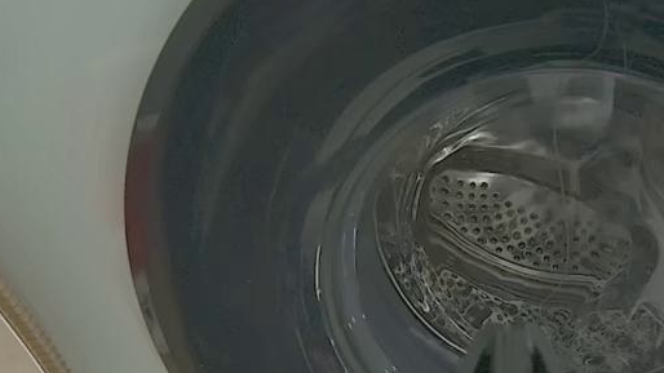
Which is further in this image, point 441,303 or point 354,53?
point 441,303

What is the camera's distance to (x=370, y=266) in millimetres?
412

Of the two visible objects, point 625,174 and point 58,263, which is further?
point 58,263

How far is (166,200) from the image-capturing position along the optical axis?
38.0 cm

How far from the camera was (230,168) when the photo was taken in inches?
14.77

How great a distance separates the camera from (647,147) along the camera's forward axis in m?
0.324

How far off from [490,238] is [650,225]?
101 mm

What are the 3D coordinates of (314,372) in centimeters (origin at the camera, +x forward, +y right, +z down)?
(42.1, -1.3, 12.2)

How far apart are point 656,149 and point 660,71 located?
4.6cm

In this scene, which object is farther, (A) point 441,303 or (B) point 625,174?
(A) point 441,303

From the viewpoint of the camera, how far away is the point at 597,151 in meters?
0.341

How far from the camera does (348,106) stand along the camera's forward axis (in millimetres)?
359

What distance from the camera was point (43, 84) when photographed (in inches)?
16.44

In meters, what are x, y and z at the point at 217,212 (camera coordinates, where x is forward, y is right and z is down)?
(0.383, -0.061, 0.016)

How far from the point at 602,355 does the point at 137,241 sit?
0.296m

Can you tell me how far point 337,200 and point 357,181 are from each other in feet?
0.054

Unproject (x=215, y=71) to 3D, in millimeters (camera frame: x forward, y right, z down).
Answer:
(353, -54, -54)

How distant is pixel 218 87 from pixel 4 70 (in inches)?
5.55

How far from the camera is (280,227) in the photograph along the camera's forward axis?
0.391 meters

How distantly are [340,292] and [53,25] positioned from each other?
20.9cm

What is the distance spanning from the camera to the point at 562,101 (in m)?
0.332
